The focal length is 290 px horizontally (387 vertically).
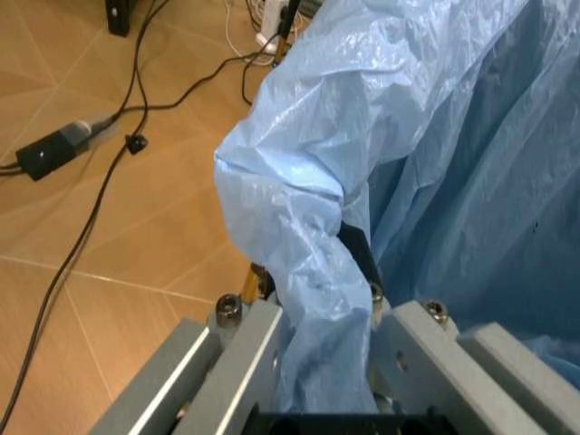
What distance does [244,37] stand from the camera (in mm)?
1143

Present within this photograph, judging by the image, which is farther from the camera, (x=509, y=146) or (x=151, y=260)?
(x=151, y=260)

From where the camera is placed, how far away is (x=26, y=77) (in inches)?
29.52

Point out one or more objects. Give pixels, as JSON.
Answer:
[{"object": "blue bag", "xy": [318, 272]}]

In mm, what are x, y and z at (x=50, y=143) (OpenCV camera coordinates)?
(-525, -125, 639)

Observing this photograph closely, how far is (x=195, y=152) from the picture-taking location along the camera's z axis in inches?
30.97

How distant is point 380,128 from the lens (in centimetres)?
10.0

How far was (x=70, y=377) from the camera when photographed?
0.479m

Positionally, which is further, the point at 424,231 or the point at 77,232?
the point at 77,232

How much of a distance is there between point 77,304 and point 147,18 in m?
0.817

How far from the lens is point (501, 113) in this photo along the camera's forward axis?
0.151 m

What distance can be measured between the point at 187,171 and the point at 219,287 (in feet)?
0.857

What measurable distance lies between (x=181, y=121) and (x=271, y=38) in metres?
0.484

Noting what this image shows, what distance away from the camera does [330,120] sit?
0.307 ft

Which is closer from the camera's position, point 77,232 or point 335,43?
point 335,43

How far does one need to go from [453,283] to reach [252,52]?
42.77 inches

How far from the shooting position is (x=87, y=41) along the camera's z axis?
88.1 cm

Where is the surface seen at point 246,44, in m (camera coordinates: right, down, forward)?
(-0.163, -0.503, 1.123)
